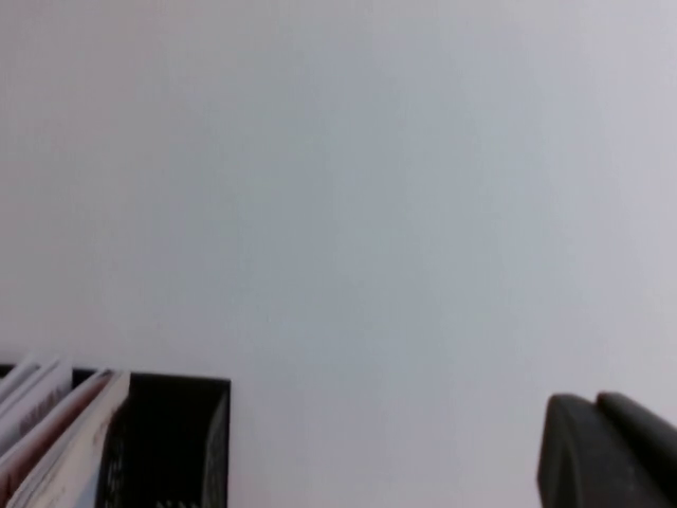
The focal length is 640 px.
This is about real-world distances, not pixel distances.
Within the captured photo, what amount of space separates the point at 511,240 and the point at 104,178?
344mm

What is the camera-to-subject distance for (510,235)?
0.548 metres

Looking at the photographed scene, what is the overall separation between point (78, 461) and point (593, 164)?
45.8cm

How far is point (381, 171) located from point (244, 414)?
0.239 meters

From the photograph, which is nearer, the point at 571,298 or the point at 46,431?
the point at 46,431

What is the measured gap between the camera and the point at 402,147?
1.755ft

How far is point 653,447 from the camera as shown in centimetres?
9.3

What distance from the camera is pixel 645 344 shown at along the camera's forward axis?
1.858ft

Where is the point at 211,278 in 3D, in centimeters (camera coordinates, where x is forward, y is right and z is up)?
(53.9, -10.0, -1.4)

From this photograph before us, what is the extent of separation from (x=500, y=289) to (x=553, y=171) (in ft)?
0.357

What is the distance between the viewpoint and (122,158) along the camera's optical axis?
1.718 ft

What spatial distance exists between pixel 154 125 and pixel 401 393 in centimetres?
30.7

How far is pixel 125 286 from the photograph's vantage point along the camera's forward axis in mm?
536

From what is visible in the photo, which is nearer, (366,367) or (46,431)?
(46,431)

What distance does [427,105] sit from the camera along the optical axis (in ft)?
1.747

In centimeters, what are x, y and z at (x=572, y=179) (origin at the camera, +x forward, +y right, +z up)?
(54.5, 20.5, 7.0)

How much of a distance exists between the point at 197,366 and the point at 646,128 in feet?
1.412

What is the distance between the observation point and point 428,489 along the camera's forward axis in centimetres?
57.3

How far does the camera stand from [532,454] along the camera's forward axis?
57.3cm

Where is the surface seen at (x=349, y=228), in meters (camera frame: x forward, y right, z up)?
(0.540, 0.016, 0.029)
